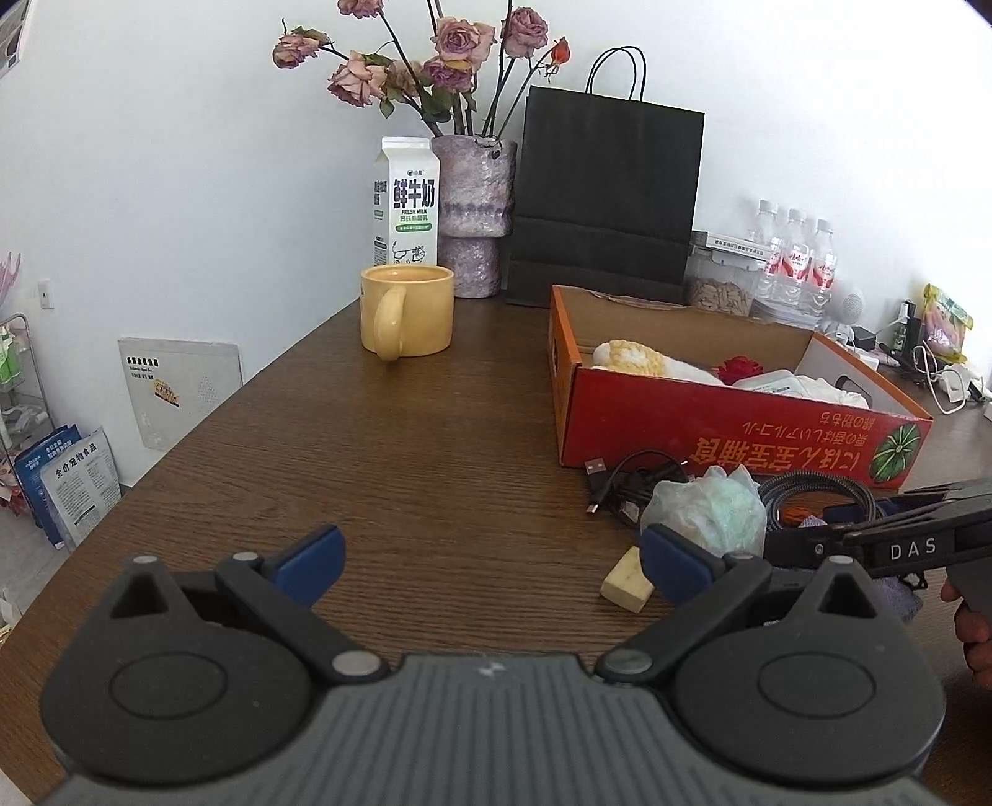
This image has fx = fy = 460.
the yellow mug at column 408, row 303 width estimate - 92 mm
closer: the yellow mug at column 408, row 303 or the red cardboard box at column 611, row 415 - the red cardboard box
